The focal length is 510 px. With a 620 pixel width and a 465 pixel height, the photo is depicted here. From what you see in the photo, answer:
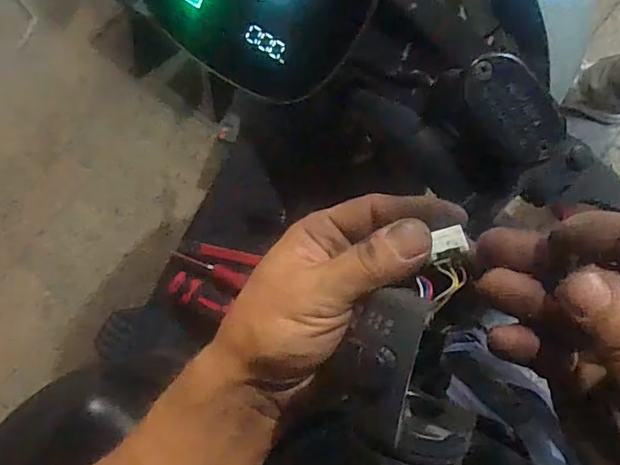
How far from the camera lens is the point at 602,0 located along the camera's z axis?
1215 mm

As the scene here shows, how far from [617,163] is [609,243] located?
111.8cm

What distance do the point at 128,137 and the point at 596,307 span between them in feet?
4.238

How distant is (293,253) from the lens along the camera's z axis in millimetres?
243

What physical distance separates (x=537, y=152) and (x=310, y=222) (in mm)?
107

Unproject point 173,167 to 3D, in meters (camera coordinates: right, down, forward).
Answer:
(-0.352, -0.169, 1.293)

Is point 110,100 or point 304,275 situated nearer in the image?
point 304,275

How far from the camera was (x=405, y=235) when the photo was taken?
211 millimetres

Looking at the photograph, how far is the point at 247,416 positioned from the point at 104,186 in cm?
119.2

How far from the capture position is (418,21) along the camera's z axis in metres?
0.388

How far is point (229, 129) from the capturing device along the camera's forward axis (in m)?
1.145

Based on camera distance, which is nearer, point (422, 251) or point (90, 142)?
point (422, 251)

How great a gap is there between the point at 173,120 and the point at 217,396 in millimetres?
1173

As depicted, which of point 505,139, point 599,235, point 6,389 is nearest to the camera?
point 599,235

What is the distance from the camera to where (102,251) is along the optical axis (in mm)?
1310

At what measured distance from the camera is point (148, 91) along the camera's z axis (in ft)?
4.405

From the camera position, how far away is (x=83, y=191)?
4.283 feet

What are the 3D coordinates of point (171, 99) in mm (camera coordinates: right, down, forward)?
(-365, -352, 1321)

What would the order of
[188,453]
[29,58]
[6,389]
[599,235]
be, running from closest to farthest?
[599,235] < [188,453] < [6,389] < [29,58]

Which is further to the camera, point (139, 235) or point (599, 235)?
point (139, 235)

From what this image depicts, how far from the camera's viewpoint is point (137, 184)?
1298mm

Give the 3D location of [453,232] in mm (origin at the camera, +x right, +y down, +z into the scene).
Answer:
(61, 0, 214)

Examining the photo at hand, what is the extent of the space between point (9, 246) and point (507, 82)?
143.3 cm
